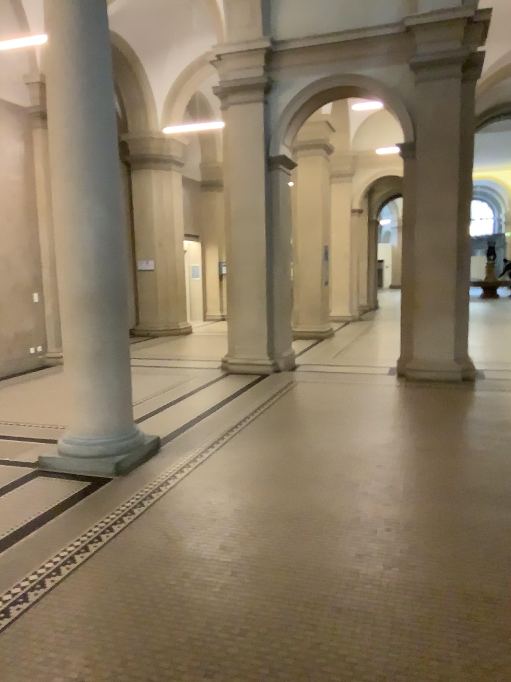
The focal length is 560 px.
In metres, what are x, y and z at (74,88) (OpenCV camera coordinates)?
(-1.36, -1.85, 4.22)

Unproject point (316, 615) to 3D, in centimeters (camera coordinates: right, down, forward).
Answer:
(28, 127, 251)

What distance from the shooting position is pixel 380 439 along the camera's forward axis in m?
4.89

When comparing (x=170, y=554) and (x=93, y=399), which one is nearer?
(x=170, y=554)

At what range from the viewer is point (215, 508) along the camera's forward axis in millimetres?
3617

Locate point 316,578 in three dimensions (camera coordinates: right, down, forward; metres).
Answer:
(0.31, 1.22, 2.80)

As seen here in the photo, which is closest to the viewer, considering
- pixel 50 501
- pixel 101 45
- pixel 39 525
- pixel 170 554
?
pixel 170 554

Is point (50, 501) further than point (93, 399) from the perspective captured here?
No

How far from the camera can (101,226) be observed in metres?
4.32

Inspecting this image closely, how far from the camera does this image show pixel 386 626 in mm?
2432

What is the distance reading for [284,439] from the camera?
4.97m

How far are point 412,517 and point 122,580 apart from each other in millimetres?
1762

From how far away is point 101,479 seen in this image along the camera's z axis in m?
4.18

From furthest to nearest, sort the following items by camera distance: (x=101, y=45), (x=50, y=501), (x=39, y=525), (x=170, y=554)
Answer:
1. (x=101, y=45)
2. (x=50, y=501)
3. (x=39, y=525)
4. (x=170, y=554)

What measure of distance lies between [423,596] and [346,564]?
1.40 ft

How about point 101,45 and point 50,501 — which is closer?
point 50,501

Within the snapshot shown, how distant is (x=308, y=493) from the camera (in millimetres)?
3836

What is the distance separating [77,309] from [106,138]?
4.37 ft

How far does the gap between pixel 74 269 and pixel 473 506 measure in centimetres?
333

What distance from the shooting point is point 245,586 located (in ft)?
9.00

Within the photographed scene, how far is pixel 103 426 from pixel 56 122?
2.41 meters

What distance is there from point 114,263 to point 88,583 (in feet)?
7.92

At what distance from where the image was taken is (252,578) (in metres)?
2.81
